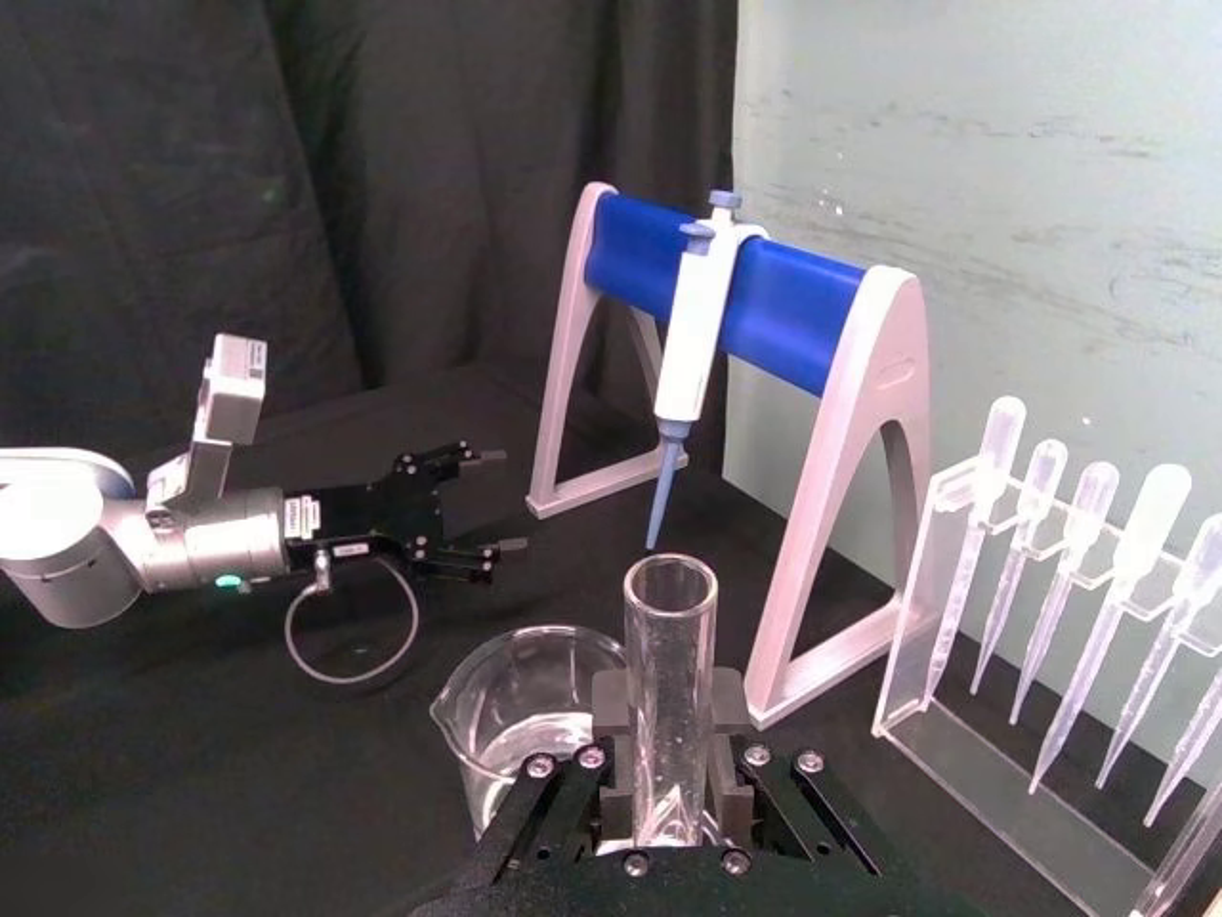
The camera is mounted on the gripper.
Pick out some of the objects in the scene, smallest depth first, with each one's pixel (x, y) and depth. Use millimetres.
- plastic transfer pipette: [1163, 491], 289 mm
- plastic transfer pipette: [1098, 482], 310 mm
- plastic transfer pipette: [1049, 457], 327 mm
- plastic transfer pipette: [1007, 415], 337 mm
- blue pipette stand: [852, 339], 373 mm
- clear acrylic rack: [1093, 868], 388 mm
- glass beaker: [522, 692], 401 mm
- plastic transfer pipette: [707, 266], 436 mm

